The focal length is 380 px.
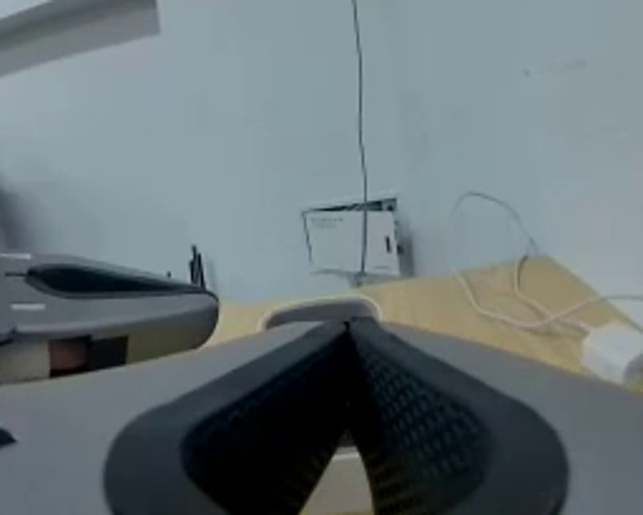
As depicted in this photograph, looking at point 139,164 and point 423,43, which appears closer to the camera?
point 423,43

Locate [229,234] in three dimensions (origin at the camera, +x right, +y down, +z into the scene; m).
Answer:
(-0.294, -0.066, 1.226)

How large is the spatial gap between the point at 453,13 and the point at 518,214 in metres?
0.392

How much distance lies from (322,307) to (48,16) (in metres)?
1.460

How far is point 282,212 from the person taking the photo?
1176mm

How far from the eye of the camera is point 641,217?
0.892 ft

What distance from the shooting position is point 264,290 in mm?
1298

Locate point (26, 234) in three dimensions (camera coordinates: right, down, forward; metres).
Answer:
(-1.209, -0.020, 1.391)

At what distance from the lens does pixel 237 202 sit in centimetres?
117.6

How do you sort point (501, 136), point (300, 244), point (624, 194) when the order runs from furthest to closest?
1. point (300, 244)
2. point (501, 136)
3. point (624, 194)

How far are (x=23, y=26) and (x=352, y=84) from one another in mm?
1247

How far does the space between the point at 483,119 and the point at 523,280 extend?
296mm

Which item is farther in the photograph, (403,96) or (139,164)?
(139,164)

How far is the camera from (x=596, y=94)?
0.281m

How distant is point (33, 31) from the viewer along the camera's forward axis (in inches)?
41.54

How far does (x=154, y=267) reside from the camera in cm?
137.5

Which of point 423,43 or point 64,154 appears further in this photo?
point 64,154

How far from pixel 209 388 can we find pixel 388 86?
106.5 centimetres

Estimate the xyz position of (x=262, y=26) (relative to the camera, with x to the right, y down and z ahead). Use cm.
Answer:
(-18.3, -65.0, 94.4)

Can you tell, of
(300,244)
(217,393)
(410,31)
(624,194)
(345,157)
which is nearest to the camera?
(217,393)

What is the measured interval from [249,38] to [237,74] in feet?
0.365

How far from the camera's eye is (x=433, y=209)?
3.502ft

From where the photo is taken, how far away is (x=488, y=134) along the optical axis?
57.4 centimetres
